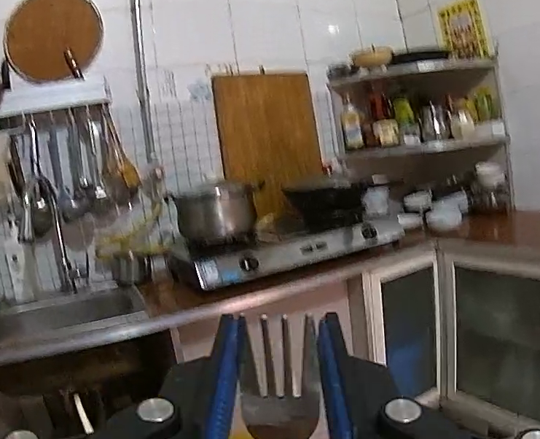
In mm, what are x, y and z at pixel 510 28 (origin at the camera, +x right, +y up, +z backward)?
(1003, 793, -1557)

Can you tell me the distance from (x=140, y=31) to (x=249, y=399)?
1667 millimetres

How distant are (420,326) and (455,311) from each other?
13.3 cm

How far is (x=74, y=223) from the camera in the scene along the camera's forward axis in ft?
4.710

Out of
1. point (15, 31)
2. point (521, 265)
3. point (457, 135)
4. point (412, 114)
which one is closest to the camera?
point (521, 265)

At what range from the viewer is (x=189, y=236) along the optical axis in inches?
52.65

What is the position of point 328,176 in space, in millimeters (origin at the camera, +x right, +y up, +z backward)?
(199, 146, -1525)

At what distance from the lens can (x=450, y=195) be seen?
75.19 inches

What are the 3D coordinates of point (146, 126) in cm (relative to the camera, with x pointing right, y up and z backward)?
(-44.6, 33.4, -156.2)

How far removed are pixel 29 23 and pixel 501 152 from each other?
1948 millimetres

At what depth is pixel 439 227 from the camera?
5.091 feet

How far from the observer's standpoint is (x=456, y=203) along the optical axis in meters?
1.751

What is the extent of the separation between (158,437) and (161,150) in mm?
1601

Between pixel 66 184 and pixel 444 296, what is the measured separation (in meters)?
1.341

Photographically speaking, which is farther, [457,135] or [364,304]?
[457,135]

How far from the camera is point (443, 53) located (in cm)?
168.4

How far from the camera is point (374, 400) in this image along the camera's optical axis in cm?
8.5

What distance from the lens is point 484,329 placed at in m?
1.352

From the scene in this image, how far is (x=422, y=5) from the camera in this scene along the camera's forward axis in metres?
1.956

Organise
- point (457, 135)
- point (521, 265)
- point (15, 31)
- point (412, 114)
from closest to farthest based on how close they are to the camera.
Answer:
point (521, 265) < point (15, 31) < point (457, 135) < point (412, 114)

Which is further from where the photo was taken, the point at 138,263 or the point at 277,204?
the point at 277,204

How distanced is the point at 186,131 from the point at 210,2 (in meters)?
0.551
